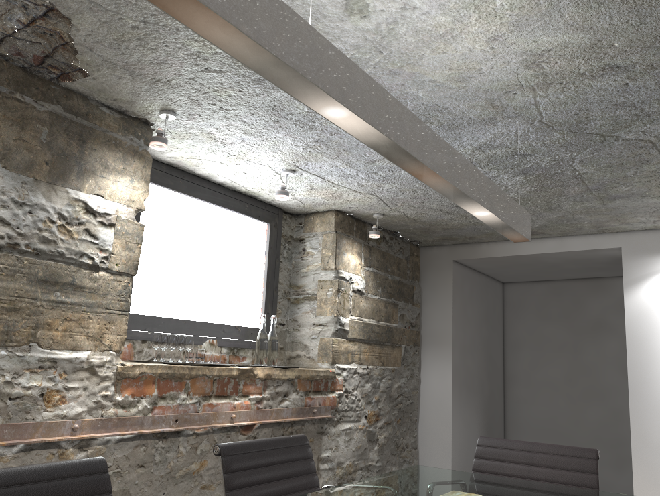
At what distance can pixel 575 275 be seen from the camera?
18.3ft

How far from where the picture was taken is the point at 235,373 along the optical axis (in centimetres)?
307

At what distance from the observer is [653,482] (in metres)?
3.93

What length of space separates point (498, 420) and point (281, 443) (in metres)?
4.11

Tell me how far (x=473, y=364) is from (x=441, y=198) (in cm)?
213

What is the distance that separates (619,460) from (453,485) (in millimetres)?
3975

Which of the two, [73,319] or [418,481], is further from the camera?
[73,319]

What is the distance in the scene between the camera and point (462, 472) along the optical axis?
234 cm

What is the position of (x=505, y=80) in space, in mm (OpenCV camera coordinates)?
(640, -613, 2168)

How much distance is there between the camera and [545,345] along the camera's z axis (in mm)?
5775

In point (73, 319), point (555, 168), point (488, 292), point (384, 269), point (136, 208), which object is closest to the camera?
point (73, 319)

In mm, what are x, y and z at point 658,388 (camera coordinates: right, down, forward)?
(2230, 951, 4016)

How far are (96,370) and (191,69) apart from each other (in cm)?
126

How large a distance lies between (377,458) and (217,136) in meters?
2.64

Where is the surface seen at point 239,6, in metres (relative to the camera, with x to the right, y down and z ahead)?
(-0.15, -0.39, 0.97)

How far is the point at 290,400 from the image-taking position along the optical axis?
3453mm

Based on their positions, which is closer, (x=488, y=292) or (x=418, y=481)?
(x=418, y=481)

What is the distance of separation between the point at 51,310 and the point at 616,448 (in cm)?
495

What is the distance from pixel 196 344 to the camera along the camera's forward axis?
11.1 feet

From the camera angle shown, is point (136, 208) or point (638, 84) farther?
point (136, 208)

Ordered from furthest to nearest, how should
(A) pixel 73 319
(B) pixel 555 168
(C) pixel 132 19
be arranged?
(B) pixel 555 168, (A) pixel 73 319, (C) pixel 132 19

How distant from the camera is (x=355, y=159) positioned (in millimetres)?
3081

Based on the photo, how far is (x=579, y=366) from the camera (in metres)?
5.57
